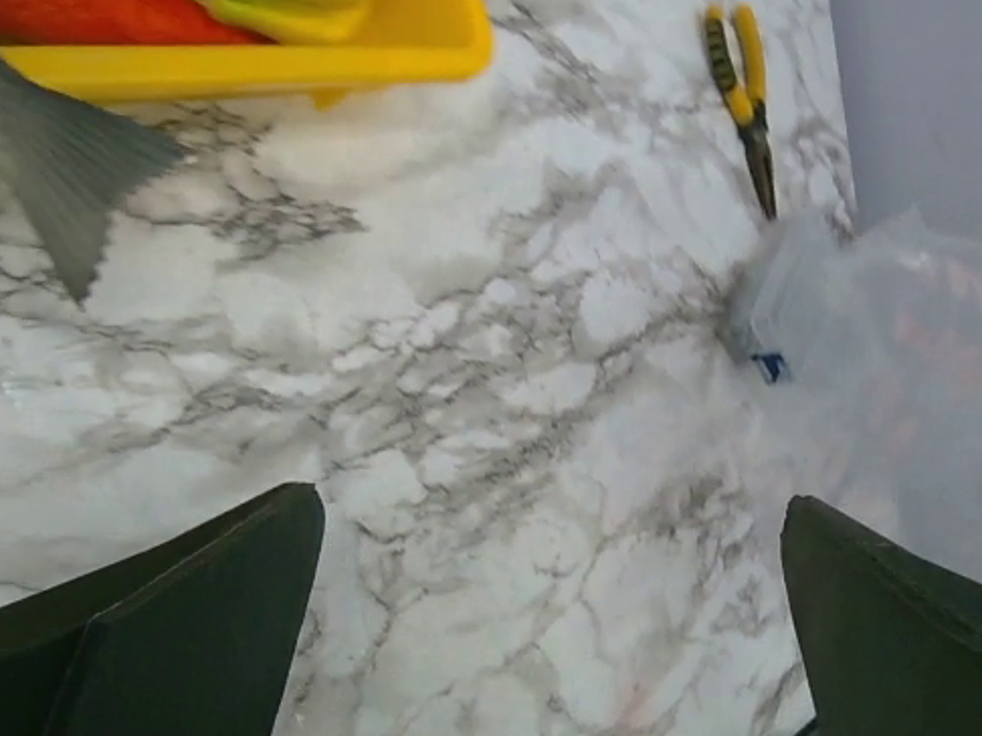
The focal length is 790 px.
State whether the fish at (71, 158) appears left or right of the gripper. left
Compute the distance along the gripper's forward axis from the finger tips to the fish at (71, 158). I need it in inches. 3.9 inches
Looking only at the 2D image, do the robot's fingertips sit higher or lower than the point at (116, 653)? higher
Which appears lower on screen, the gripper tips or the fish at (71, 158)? the gripper tips
